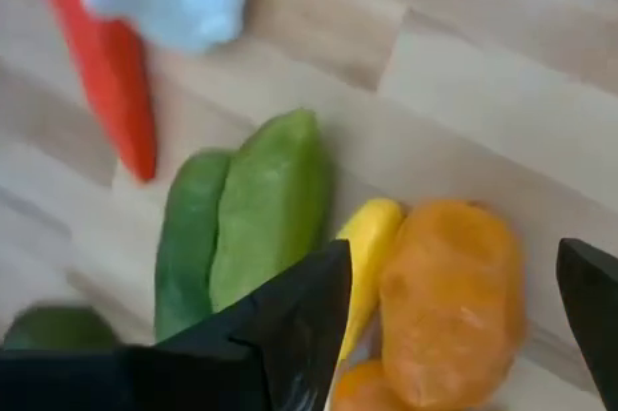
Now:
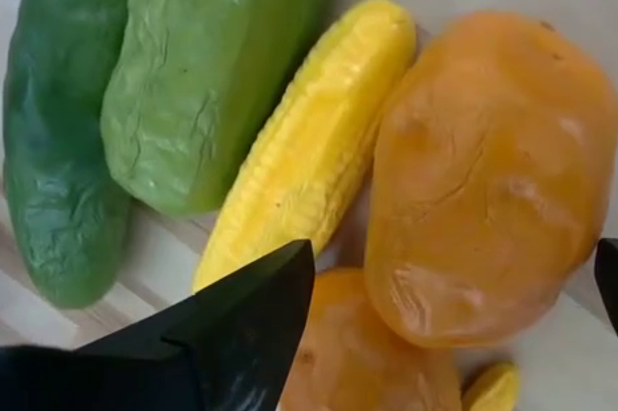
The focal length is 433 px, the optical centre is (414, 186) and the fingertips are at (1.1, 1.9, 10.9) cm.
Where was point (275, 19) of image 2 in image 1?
[300, 218]
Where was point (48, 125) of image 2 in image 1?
[180, 294]
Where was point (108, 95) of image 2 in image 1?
[212, 273]
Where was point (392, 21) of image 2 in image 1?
[383, 211]
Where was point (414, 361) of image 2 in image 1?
out of view
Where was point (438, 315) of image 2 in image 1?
[429, 392]
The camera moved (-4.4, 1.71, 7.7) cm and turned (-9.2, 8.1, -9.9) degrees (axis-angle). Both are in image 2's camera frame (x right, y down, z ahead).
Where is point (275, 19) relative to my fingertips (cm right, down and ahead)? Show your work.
Match in image 1: (300, 218)
Lens distortion: small
With the camera's turn undone = (300, 218) rotated by (9.2, -8.1, 9.9) degrees = (233, 122)
Shift in y = 122 - 19 = 103 px
Pixels from centre = 122 - 186 = -64 px
Depth = (focal length * move down - pixels from centre * move ahead) / shift = (433 * 1.71 - (-64) * 7.7) / 103 = (740.43 - (-492.8)) / 103 = 1233.23 / 103 = 12.0 cm
Right of the camera = (x - centre x) * depth / focal length = (275 - 414) * 12.0 / 433 = -3.9 cm
Down from the camera = (y - centre y) * depth / focal length = (19 - 186) * 12.0 / 433 = -4.6 cm
From the fingertips = (right, down, depth) - fingertips = (-3.9, -4.6, 12.0) - (1.1, 1.9, 10.9) = (-5.0, -6.5, 1.1) cm
Would closing now pinch that exact spot? no
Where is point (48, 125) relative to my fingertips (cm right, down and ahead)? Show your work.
Match in image 1: (180, 294)
Lens distortion: small
With the camera's turn undone = (180, 294) rotated by (9.2, -8.1, 9.9) degrees = (89, 179)
Shift in y = 179 - 125 = 54 px
Pixels from centre = 179 - 186 = -7 px
Depth = (focal length * move down - pixels from centre * move ahead) / shift = (433 * 1.71 - (-7) * 7.7) / 54 = (740.43 - (-53.9)) / 54 = 794.33 / 54 = 14.7 cm
Right of the camera ~ -12.6 cm
Down from the camera ~ -2.1 cm
From the fingertips = (right, down, depth) - fingertips = (-12.6, -2.1, 14.7) - (1.1, 1.9, 10.9) = (-13.7, -4.0, 3.8) cm
Would closing now pinch that exact spot? no
